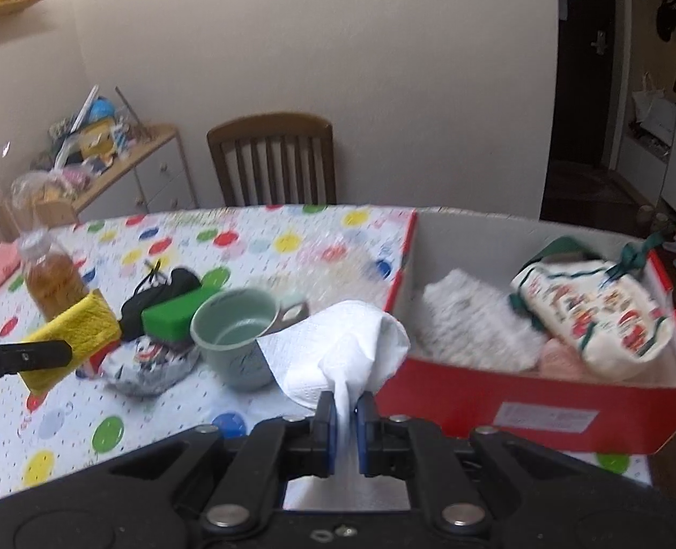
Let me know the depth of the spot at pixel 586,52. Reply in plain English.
As far as I can tell, the spot at pixel 586,52 is 2.14 metres from the camera.
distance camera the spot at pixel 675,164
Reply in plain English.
The spot at pixel 675,164 lies at roughly 1.68 metres from the camera.
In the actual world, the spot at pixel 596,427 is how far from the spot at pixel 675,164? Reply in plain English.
distance from the spot at pixel 596,427 to the spot at pixel 675,164 is roughly 2.44 metres
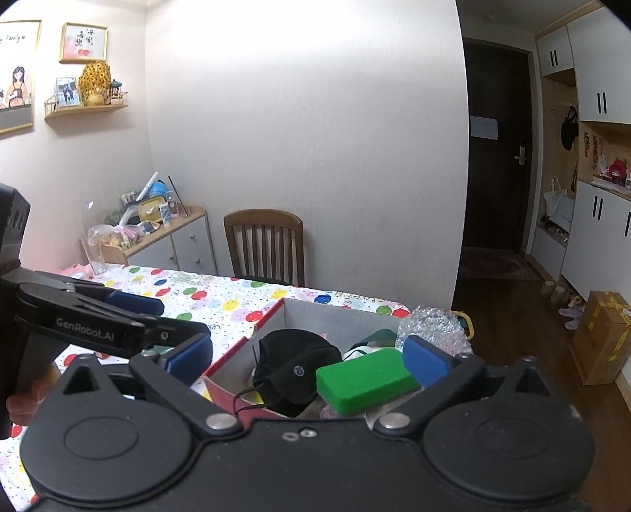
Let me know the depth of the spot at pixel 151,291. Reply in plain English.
As far as I can tell, the spot at pixel 151,291 is 0.76 metres from the camera.
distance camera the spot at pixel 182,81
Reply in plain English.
The spot at pixel 182,81 lies at roughly 1.21 metres from the camera.
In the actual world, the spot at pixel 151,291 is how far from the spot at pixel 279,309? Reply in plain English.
distance from the spot at pixel 151,291 to the spot at pixel 279,309 is roughly 0.49 metres
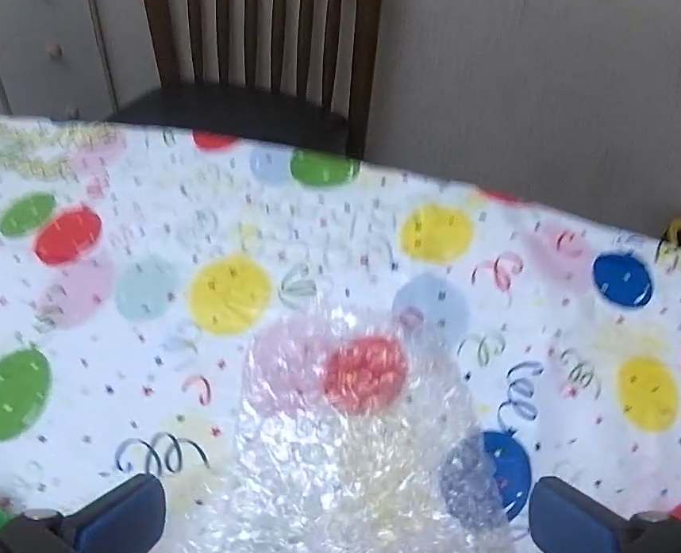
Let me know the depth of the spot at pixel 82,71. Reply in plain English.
As far as I can tell, the spot at pixel 82,71 is 1.02 metres from the camera.
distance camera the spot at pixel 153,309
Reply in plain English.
The spot at pixel 153,309 lies at roughly 0.29 metres from the camera.
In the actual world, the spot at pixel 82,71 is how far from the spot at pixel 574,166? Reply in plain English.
distance from the spot at pixel 82,71 to the spot at pixel 574,166 is roughly 0.96 metres
